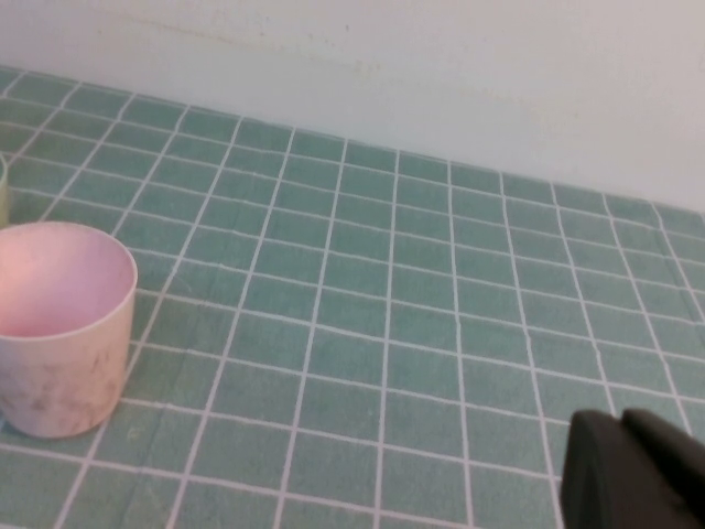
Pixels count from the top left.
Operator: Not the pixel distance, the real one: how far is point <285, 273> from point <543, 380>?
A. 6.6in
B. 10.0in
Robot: A. 6.6in
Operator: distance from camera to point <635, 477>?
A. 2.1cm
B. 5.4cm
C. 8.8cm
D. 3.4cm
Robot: C. 8.8cm
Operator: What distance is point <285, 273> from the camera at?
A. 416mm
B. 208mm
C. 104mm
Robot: A. 416mm
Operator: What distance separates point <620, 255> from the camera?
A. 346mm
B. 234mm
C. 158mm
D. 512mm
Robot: D. 512mm
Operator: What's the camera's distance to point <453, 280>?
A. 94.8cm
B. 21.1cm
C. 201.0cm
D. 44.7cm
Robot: D. 44.7cm
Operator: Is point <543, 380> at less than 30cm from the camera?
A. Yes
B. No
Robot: B. No
